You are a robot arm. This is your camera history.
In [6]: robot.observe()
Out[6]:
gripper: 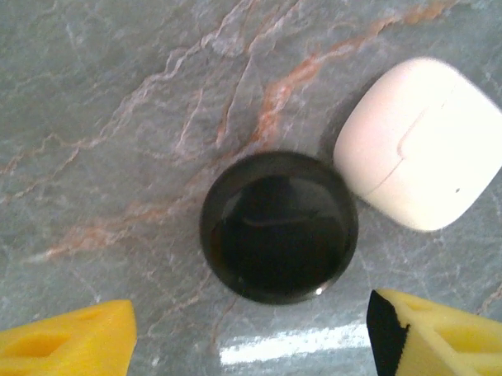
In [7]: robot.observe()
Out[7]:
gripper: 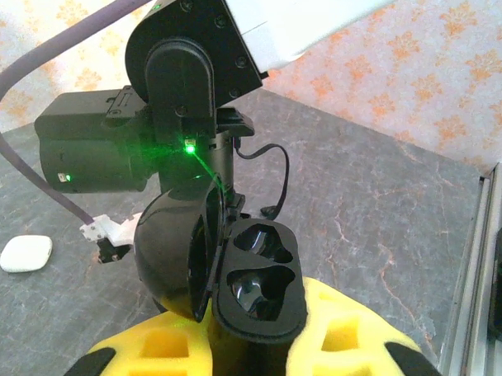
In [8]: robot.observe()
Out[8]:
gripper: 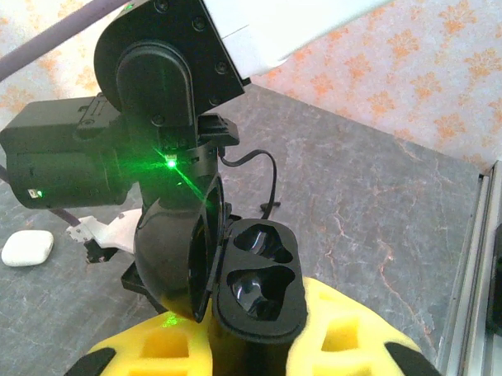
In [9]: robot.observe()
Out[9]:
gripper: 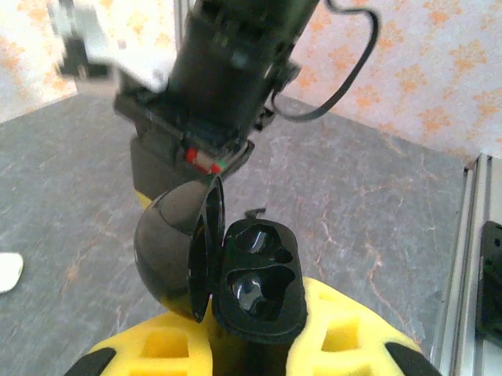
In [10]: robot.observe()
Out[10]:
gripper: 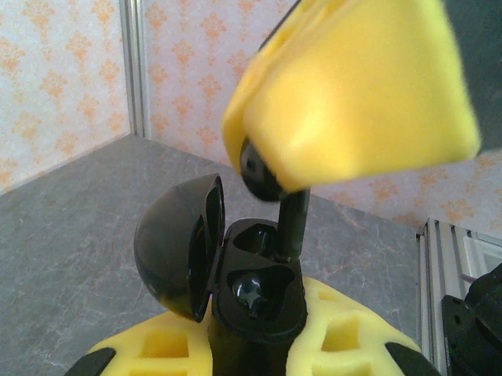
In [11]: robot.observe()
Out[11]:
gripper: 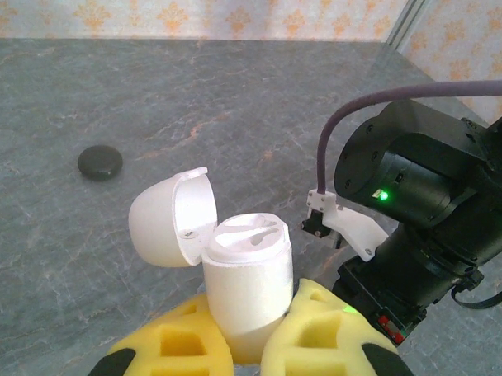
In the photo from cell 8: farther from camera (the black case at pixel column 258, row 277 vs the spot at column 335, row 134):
The spot at column 335, row 134.
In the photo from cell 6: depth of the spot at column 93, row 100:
106 mm.
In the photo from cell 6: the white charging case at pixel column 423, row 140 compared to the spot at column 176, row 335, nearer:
The white charging case at pixel column 423, row 140.
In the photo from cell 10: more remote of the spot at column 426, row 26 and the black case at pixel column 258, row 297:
The black case at pixel column 258, row 297.
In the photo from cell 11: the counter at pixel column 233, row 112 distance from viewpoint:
525 mm.
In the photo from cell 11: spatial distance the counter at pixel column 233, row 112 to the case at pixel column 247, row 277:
480 mm.
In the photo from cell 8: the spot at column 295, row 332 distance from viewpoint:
64 mm.
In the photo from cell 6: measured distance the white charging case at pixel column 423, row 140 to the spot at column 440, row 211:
23 mm.
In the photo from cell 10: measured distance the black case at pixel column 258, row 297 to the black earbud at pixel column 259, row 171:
34 mm.
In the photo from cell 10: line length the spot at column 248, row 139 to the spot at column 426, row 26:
32 mm.
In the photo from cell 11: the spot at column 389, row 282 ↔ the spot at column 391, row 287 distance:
4 mm.
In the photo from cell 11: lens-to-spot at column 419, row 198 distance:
194 mm.
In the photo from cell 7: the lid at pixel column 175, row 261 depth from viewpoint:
60 mm.
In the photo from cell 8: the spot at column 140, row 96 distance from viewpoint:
151 mm.
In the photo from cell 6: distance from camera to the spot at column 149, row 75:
106 mm.
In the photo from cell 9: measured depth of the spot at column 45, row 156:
489 mm.
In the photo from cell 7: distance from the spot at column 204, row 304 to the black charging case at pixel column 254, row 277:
16 mm.
